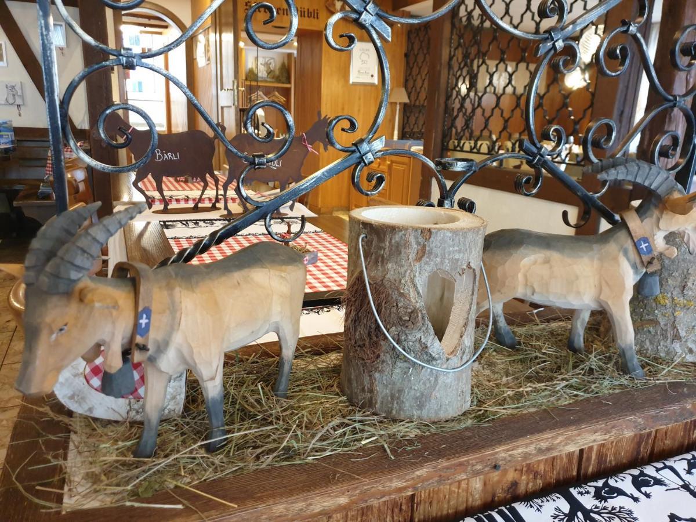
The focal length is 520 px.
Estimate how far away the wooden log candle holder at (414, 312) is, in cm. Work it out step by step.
Edge pixels: (417, 206), (408, 420)
Physical size ≈ 31.1 cm
Apparent size = sqrt((417 - 408)^2 + (420 - 206)^2) = 214 px
Depth = focal length * physical size / apparent size = 520 * 31.1 / 214 = 75.6 cm
